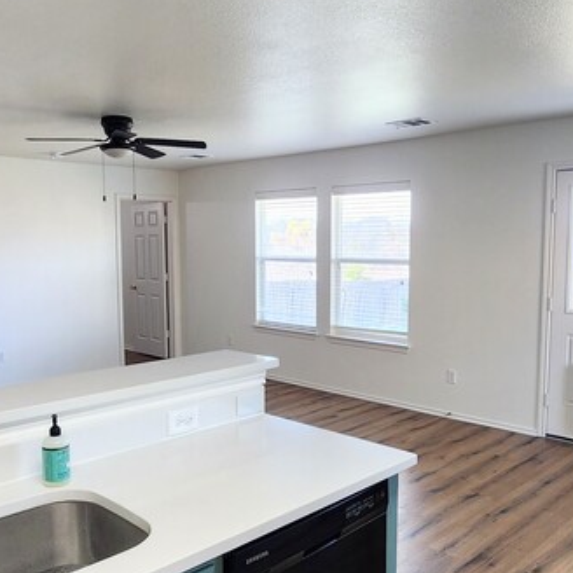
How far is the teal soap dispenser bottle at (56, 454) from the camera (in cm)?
166.7
